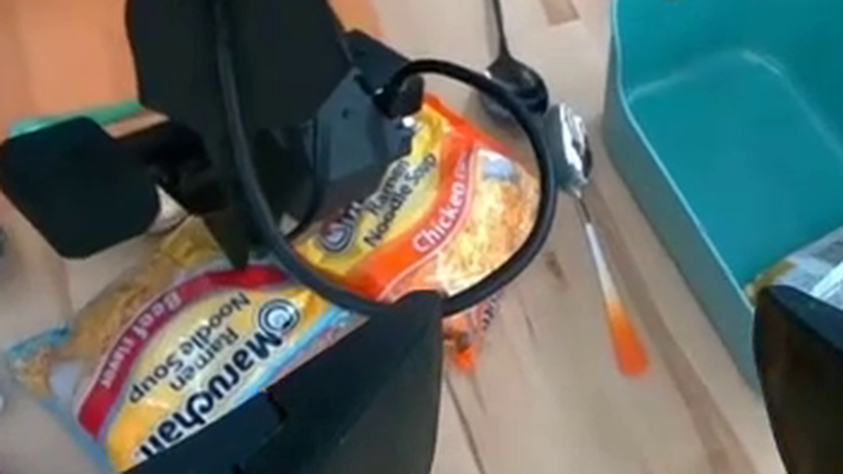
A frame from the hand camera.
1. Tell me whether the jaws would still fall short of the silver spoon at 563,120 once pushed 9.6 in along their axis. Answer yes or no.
Yes
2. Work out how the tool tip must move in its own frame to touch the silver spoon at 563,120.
Right: 0.1 in; down: 2.7 in; forward: 14.6 in
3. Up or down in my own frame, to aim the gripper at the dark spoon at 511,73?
Down
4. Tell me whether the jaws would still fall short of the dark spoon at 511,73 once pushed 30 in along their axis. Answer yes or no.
No
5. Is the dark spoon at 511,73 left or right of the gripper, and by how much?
Left: 1.2 in
